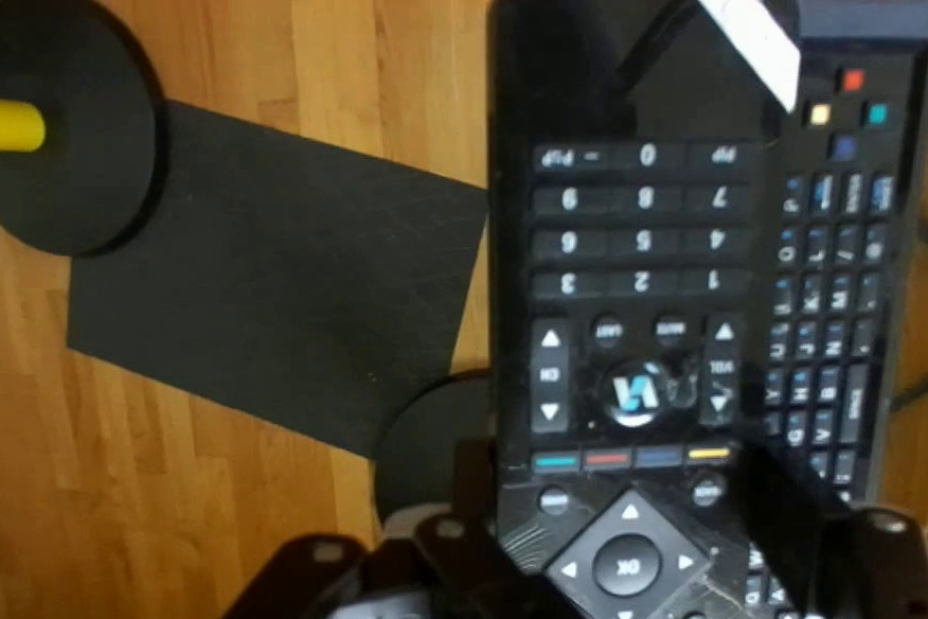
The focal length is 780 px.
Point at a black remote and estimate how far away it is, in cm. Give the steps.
Position in the image: (705, 213)
Edges: (493, 326), (898, 326)
Span in pixels = 898 - 493 = 405 px
Physical span ~ 8.3 cm
Depth = focal length * physical span / span in pixels = 780 * 8.3 / 405 = 16.0 cm
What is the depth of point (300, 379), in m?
1.101
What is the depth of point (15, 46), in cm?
107.3
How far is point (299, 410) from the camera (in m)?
1.116
